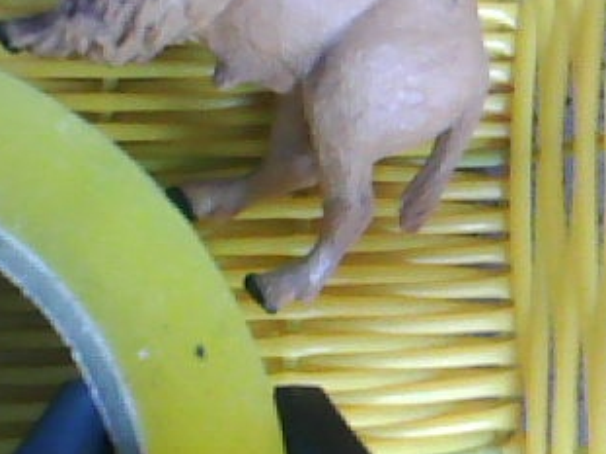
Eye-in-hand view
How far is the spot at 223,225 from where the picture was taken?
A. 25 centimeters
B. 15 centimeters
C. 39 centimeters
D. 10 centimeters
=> B
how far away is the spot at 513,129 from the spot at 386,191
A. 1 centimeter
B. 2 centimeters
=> B
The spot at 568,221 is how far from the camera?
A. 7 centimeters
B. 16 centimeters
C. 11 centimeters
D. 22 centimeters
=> B
